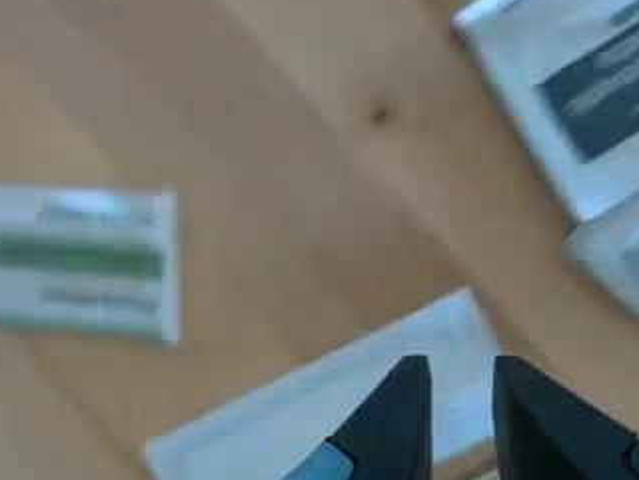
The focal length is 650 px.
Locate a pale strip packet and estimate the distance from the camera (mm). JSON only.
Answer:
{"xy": [310, 423], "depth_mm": 155}

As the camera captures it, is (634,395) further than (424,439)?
Yes

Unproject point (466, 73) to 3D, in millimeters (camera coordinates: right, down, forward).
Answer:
(32, -36, 141)

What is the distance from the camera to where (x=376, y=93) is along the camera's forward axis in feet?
0.477

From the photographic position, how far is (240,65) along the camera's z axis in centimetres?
15.1

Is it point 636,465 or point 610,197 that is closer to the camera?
point 636,465

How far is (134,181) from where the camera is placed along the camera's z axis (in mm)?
158

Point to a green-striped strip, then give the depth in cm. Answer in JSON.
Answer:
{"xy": [6, 259], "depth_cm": 16.6}

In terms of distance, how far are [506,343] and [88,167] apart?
0.104 m

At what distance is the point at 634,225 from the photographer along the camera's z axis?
0.135 meters

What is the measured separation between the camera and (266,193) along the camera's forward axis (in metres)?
0.152

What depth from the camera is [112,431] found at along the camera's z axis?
16.6 centimetres

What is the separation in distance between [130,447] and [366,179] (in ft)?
0.288

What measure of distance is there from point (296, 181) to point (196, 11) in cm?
4.3

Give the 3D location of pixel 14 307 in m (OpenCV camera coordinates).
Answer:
(-0.072, 0.016, 0.167)

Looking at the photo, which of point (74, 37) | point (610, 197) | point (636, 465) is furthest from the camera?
point (74, 37)

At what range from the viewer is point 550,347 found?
14.3 centimetres

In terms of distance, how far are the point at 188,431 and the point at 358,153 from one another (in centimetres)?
7.9

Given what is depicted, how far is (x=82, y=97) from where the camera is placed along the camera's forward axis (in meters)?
0.159
